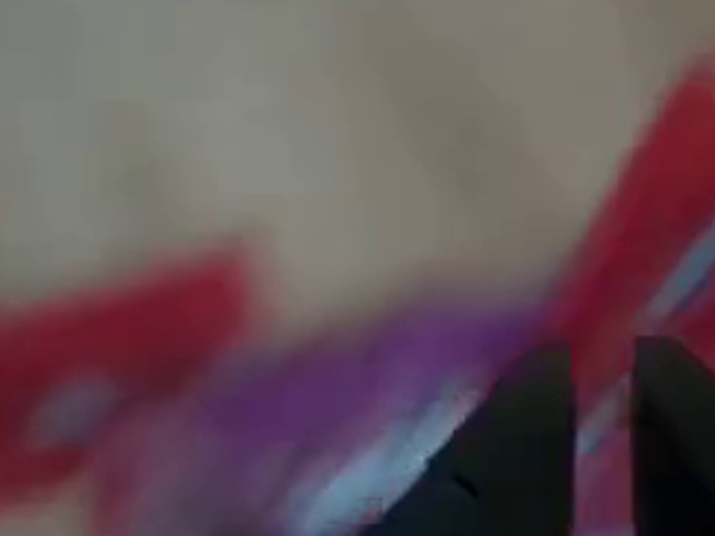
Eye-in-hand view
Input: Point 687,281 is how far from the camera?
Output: 0.232 metres.
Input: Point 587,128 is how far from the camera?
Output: 0.231 metres.
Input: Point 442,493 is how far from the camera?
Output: 0.070 metres.
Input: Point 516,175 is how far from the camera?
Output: 0.240 metres.
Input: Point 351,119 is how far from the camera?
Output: 0.248 metres.
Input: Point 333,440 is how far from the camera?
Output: 0.277 metres.
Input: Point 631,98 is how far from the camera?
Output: 0.225 metres.
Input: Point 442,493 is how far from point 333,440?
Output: 0.210 metres.
